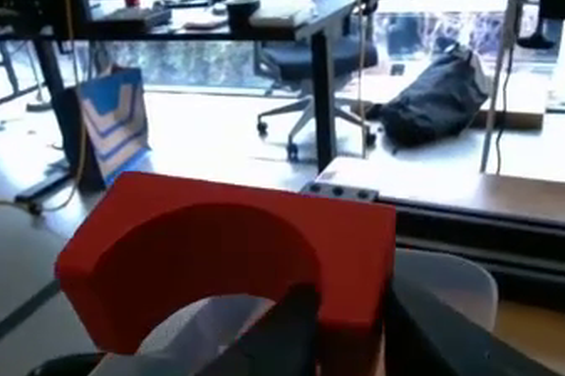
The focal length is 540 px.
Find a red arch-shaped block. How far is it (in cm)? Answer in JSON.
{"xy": [227, 262], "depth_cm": 12.1}
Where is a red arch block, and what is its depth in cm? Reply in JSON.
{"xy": [354, 292], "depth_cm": 9.3}
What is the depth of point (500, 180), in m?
0.456
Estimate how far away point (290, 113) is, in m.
3.094
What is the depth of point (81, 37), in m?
1.869
